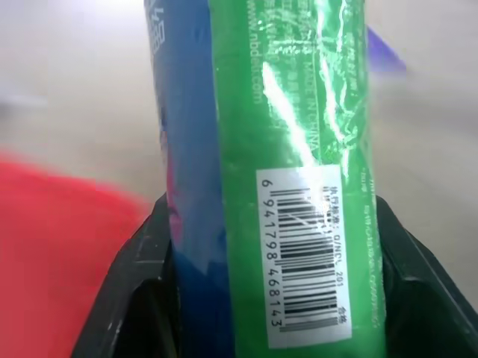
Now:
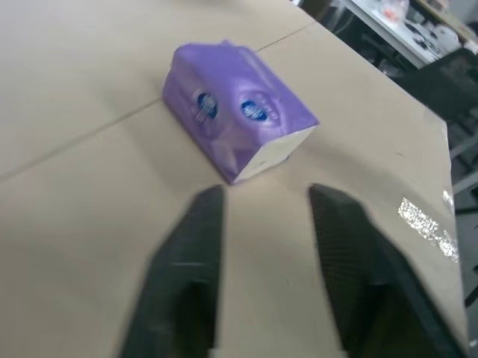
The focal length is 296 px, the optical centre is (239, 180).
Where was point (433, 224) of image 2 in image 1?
out of view
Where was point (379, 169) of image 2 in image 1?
out of view
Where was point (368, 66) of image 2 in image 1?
out of view
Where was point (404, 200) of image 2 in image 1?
out of view
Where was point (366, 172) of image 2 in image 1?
out of view
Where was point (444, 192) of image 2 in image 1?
out of view
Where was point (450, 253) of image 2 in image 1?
out of view
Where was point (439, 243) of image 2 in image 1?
out of view
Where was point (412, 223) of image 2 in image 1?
out of view
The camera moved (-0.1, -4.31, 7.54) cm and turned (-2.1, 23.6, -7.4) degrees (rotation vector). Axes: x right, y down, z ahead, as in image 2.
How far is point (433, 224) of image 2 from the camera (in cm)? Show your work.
In image 1: out of view, so can't triangulate
Depth ≈ 32.2 cm
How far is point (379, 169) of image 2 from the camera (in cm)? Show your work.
In image 1: out of view, so can't triangulate
Depth ≈ 33.7 cm
